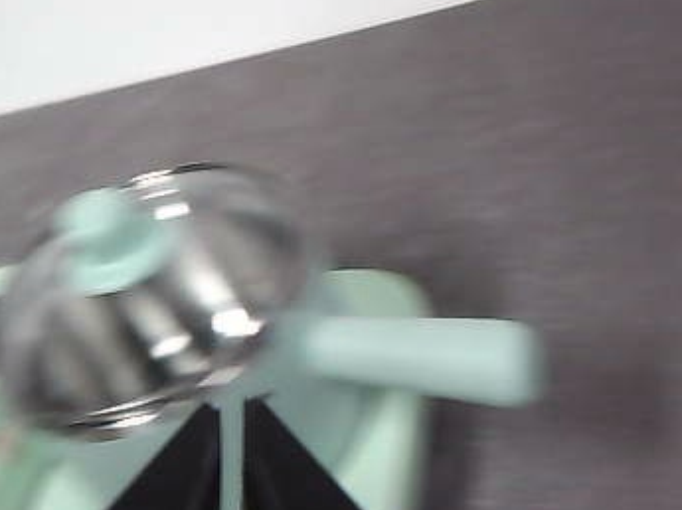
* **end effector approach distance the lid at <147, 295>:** 23.2 cm.
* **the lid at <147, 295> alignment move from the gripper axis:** Left: 3.4 cm, then down: 9.3 cm.
